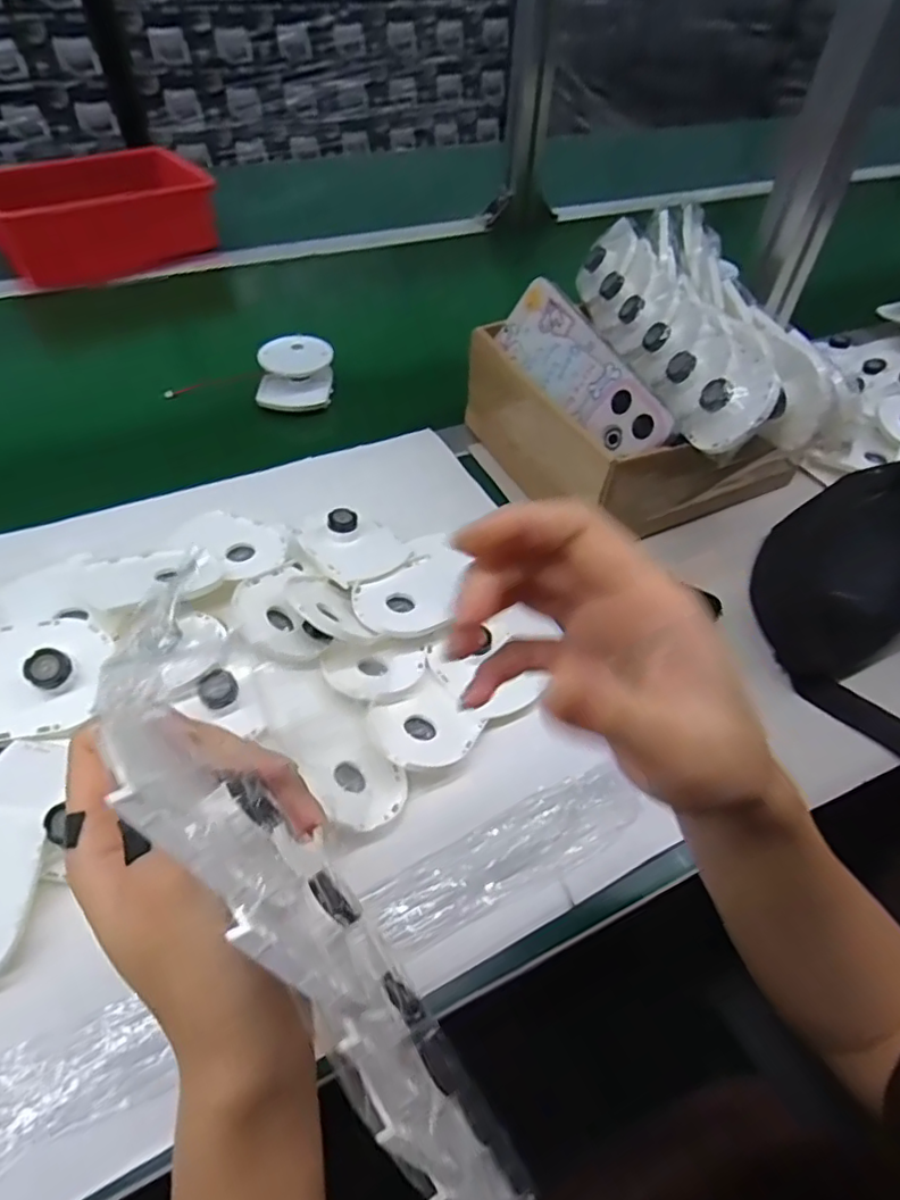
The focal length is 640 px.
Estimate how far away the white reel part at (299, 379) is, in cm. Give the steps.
Opposite edges: (294, 334), (294, 413)
Physical span ≈ 7.0 cm
Span in pixels = 413 - 334 = 79 px
Distance = focal length × physical span / span in pixels = 640 × 7.0 / 79 = 56.7 cm
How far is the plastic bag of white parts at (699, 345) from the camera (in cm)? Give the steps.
Opposite edges: (612, 223), (803, 452)
Physical span ≈ 20.7 cm
Span in pixels = √((803 - 612)² + (452 - 223)²) = 298 px
Distance = focal length × physical span / span in pixels = 640 × 20.7 / 298 = 44.5 cm
